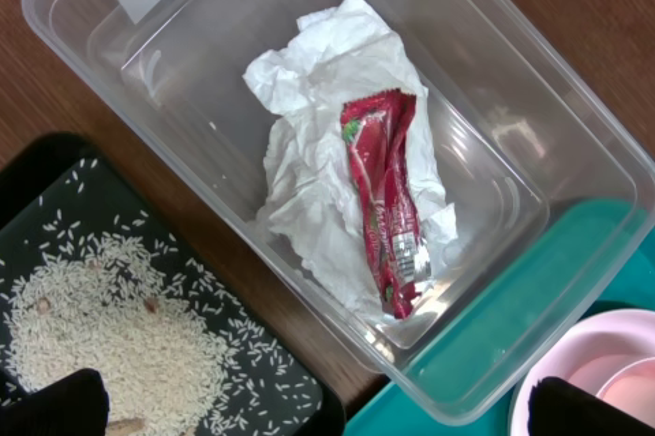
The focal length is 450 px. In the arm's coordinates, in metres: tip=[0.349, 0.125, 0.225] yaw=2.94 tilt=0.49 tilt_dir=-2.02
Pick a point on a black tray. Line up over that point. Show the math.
Black tray: pixel (60, 170)
Spot straight below the gripper: (278, 289)
Error right in the picture ~ -0.153 m
Error up in the picture ~ 0.082 m
Picture right, in the arm's axes = (cos(yaw), sin(yaw)) = (cos(2.94), sin(2.94)) = (-0.980, 0.200)
Picture up, in the arm's axes = (-sin(yaw), cos(yaw)) = (-0.200, -0.980)
Move = error right * picture right + error up * picture up = -0.153 * (-0.980, 0.200) + 0.082 * (-0.200, -0.980) = (0.134, -0.111) m
New position = tip + move = (0.349, 0.125) + (0.134, -0.111) = (0.483, 0.014) m
Distance to move = sqrt(0.134**2 + (-0.111)**2) = 0.174 m
Lined up before moving (within 0.02 m)? 0.174 >= 0.02, so no
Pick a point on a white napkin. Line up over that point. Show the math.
White napkin: pixel (341, 61)
Spot straight below the gripper: (278, 289)
Error right in the picture ~ 0.038 m
Error up in the picture ~ 0.154 m
Picture right, in the arm's axes = (cos(yaw), sin(yaw)) = (cos(2.94), sin(2.94)) = (-0.980, 0.200)
Picture up, in the arm's axes = (-sin(yaw), cos(yaw)) = (-0.200, -0.980)
Move = error right * picture right + error up * picture up = 0.038 * (-0.980, 0.200) + 0.154 * (-0.200, -0.980) = (-0.068, -0.143) m
New position = tip + move = (0.349, 0.125) + (-0.068, -0.143) = (0.281, -0.018) m
Distance to move = sqrt((-0.068)**2 + (-0.143)**2) = 0.158 m
Lined up before moving (within 0.02 m)? 0.158 >= 0.02, so no
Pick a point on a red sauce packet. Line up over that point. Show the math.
Red sauce packet: pixel (378, 115)
Spot straight below the gripper: (278, 289)
Error right in the picture ~ 0.057 m
Error up in the picture ~ 0.113 m
Picture right, in the arm's axes = (cos(yaw), sin(yaw)) = (cos(2.94), sin(2.94)) = (-0.980, 0.200)
Picture up, in the arm's axes = (-sin(yaw), cos(yaw)) = (-0.200, -0.980)
Move = error right * picture right + error up * picture up = 0.057 * (-0.980, 0.200) + 0.113 * (-0.200, -0.980) = (-0.078, -0.099) m
New position = tip + move = (0.349, 0.125) + (-0.078, -0.099) = (0.271, 0.026) m
Distance to move = sqrt((-0.078)**2 + (-0.099)**2) = 0.126 m
Lined up before moving (within 0.02 m)? 0.126 >= 0.02, so no
